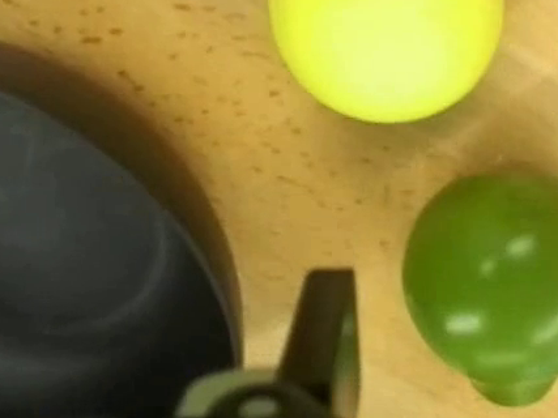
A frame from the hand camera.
The distance from the camera to the yellow ball at pixel (388, 0) is 20.8 centimeters.
Seen from the camera, of the green pear at pixel (511, 285) and the point at (76, 170) the further one is the point at (76, 170).
From where the picture was taken, the point at (20, 380) is about 35.6 centimeters away.
In camera coordinates, the point at (102, 29) has a depth of 29.7 centimeters.
